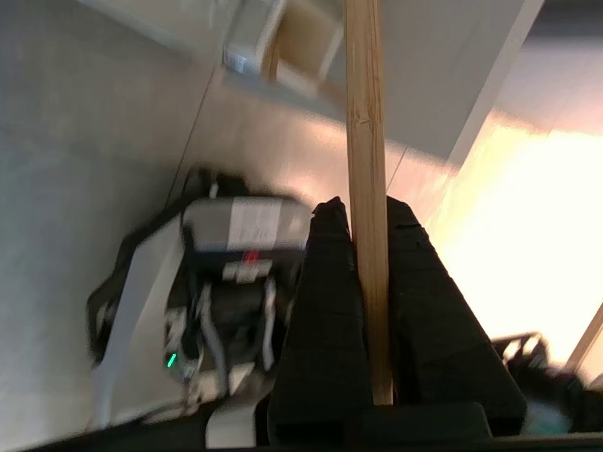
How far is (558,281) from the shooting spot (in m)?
1.793

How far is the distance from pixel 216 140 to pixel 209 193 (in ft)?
0.813

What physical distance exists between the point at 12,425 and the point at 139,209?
0.654 meters

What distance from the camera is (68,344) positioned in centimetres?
105.4

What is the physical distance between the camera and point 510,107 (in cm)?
119.2

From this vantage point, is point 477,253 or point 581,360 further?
point 581,360

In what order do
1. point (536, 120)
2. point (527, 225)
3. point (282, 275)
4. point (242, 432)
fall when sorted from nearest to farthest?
point (242, 432), point (282, 275), point (536, 120), point (527, 225)

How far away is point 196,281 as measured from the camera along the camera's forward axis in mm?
840

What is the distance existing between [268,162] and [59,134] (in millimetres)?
461

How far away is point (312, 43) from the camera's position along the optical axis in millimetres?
425

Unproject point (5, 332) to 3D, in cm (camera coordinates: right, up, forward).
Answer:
(-68.1, -24.7, 98.5)

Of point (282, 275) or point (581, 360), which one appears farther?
point (581, 360)

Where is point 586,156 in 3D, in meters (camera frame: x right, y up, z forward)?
(1.143, 0.281, 1.559)

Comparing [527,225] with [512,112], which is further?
[527,225]

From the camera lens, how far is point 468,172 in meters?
1.384

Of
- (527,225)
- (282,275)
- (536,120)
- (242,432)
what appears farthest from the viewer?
(527,225)

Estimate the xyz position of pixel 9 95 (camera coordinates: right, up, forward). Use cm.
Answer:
(-56.1, 25.2, 82.7)

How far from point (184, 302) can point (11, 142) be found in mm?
469

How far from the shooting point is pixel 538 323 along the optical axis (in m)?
1.860

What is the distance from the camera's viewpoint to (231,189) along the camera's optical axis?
833 mm

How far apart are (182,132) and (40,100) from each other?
0.274 meters

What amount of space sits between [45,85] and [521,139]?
1.415 metres

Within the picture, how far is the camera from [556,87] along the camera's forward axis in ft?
2.858
